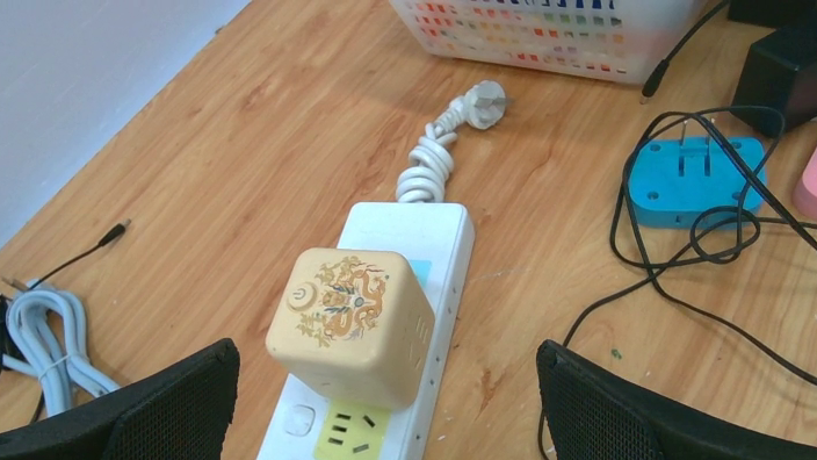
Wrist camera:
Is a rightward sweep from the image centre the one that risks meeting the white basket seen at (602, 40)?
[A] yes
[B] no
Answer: [A] yes
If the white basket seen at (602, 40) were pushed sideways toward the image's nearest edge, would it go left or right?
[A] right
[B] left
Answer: [A] right
